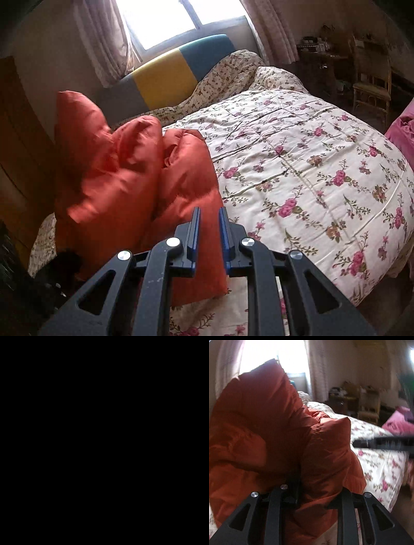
Looking at this photo, what's the depth of the spot at x=318, y=92? -> ~1002 mm
How much distance separates the camera from the spot at x=260, y=62? -> ~872 mm
Between the floral quilt near x=310, y=168 and the spot at x=156, y=78, what's closest to the camera? -> The floral quilt near x=310, y=168
